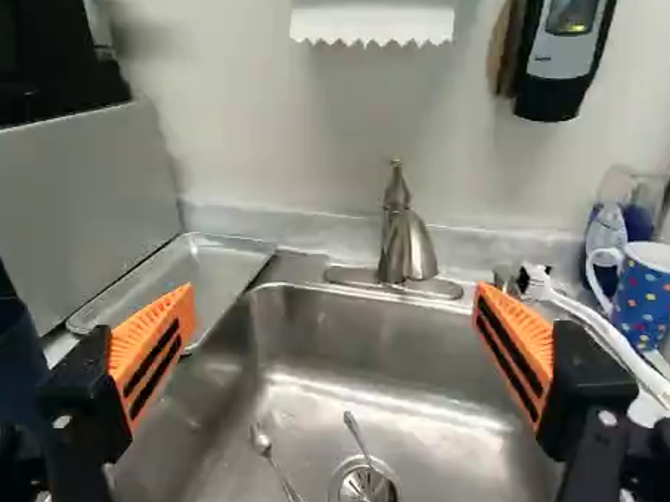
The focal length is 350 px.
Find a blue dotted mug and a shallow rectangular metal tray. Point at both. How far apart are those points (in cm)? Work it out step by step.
Blue dotted mug: at (660, 278), depth ≈ 45.0 cm
Shallow rectangular metal tray: at (220, 265), depth ≈ 72.8 cm
Gap in the image plane ≈ 65.6 cm
Depth gap = 72.8 - 45.0 = 27.8 cm
Straight-line distance = sqrt(gap in the image plane^2 + depth gap^2) = sqrt(65.6^2 + 27.8^2) = 71.2 cm
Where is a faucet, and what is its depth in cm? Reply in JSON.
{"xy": [408, 267], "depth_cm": 62.3}
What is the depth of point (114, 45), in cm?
72.1
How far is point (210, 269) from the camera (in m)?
0.714
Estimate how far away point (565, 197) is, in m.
0.634
